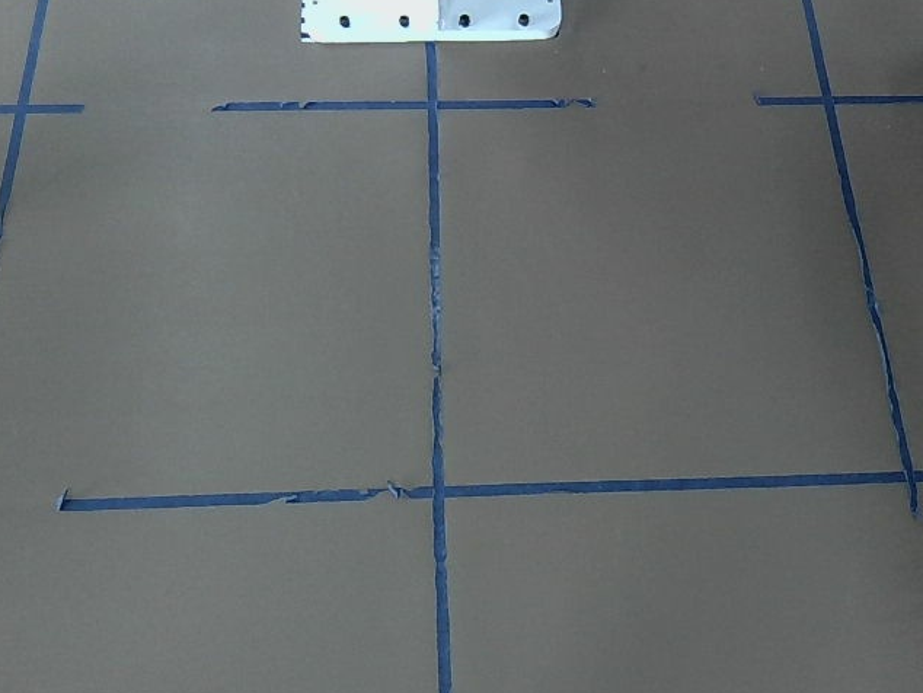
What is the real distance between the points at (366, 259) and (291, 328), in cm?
9.3
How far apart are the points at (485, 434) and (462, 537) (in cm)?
9.1
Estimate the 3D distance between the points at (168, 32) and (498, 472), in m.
0.570
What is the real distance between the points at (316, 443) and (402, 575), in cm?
13.5
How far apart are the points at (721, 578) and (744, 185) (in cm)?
38.5
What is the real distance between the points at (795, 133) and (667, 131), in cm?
12.8
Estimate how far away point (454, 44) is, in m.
1.025
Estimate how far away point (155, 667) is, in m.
0.773
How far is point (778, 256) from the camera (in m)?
0.949
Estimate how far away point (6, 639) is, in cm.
77.5
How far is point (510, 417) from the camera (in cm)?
86.4
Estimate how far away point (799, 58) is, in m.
1.045
